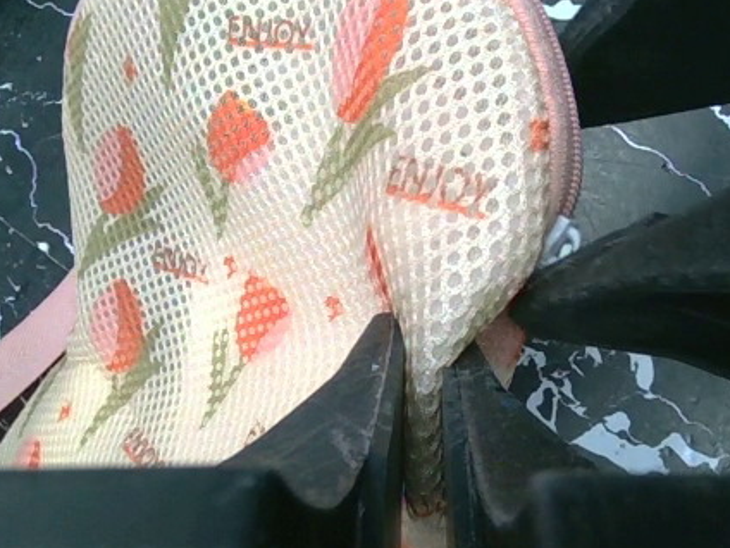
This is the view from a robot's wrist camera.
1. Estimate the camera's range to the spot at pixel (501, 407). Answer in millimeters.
96
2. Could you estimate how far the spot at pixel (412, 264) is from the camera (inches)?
4.8
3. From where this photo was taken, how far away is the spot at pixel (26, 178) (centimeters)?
32.1
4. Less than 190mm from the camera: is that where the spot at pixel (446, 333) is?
yes
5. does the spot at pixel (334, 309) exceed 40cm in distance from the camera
no
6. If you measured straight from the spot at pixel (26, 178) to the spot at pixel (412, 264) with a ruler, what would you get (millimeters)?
250
